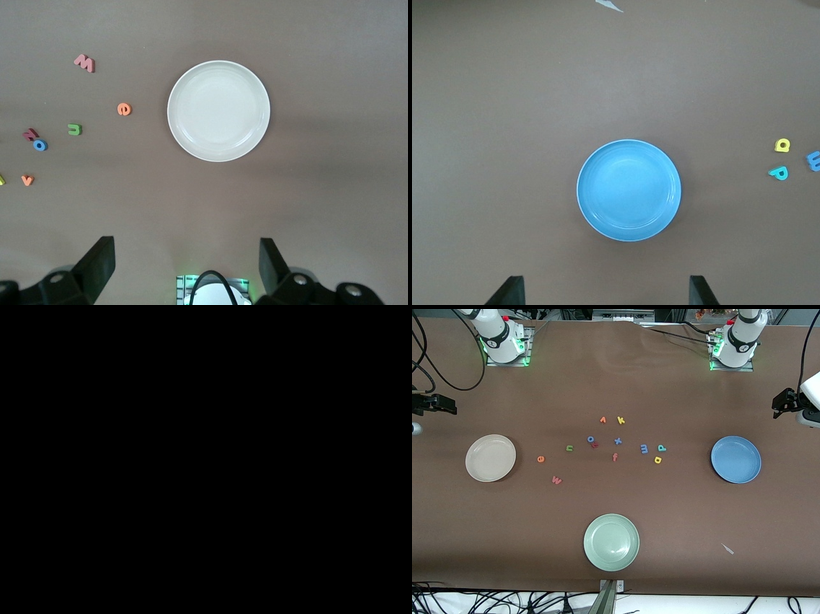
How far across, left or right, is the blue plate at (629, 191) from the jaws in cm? right 1.7
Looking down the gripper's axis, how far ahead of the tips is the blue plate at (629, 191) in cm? 38.6
